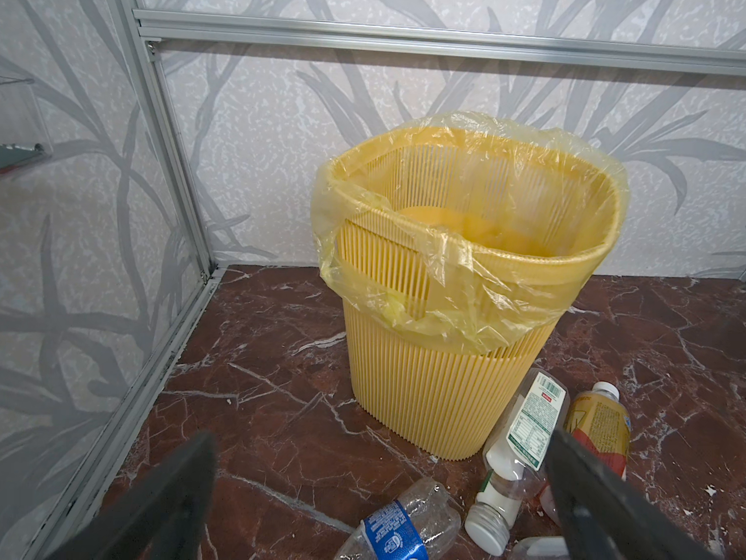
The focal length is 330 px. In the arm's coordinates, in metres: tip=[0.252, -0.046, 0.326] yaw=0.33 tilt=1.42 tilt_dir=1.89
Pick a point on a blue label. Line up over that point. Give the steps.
Blue label: pixel (389, 524)
Where the gripper would land: below the picture
Offset right in the picture ≈ 0.031 m
Offset up in the picture ≈ 0.077 m
Picture right, in the arm's axes = (cos(yaw), sin(yaw)) = (cos(0.33), sin(0.33)) = (0.946, 0.324)
Picture up, in the arm's axes = (-sin(yaw), cos(yaw)) = (-0.324, 0.946)
Move = offset right * picture right + offset up * picture up = 0.031 * (0.946, 0.324) + 0.077 * (-0.324, 0.946) = (0.004, 0.083) m
New position = tip + move = (0.252, -0.046) + (0.004, 0.083) = (0.256, 0.037) m
Length of the move = sqrt(0.004^2 + 0.083^2) = 0.083 m
Lined up to begin with (within 0.02 m)? 0.083 >= 0.02, so no
